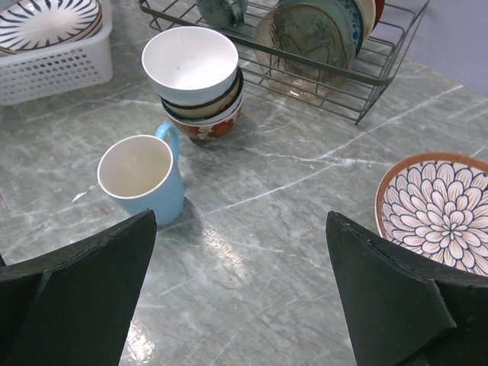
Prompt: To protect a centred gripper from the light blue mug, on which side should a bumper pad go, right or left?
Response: Left

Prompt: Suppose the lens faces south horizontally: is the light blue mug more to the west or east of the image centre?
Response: East

